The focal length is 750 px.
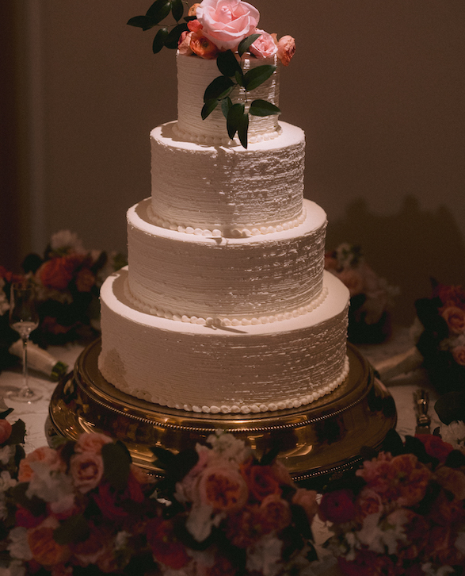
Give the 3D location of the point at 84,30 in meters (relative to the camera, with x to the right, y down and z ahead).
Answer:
(-0.93, -1.61, 4.69)

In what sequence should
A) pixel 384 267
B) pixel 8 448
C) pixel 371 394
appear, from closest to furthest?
pixel 8 448 → pixel 371 394 → pixel 384 267

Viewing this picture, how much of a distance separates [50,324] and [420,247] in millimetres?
2199

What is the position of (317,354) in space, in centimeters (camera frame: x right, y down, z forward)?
(31, 24, 274)

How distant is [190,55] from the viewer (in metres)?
2.60

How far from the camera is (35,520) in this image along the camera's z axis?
218cm

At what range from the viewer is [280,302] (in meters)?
2.70

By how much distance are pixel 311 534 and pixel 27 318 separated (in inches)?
62.8

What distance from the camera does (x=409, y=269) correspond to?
179 inches

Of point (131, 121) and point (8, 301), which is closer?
point (8, 301)

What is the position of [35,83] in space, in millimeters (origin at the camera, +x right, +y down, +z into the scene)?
(-1304, -1349, 4948)

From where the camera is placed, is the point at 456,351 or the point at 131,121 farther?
the point at 131,121

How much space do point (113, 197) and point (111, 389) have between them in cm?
236

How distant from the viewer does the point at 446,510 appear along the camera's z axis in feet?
7.20

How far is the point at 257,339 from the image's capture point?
256 centimetres

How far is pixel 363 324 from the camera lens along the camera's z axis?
13.2ft

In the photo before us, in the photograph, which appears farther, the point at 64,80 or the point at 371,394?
the point at 64,80

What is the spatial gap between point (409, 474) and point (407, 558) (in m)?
0.24

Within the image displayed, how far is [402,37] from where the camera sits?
4.16m

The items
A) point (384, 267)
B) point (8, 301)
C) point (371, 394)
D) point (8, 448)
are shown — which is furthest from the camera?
point (384, 267)

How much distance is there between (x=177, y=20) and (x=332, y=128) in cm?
184

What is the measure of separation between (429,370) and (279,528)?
167 centimetres

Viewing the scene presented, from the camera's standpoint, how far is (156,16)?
8.87ft
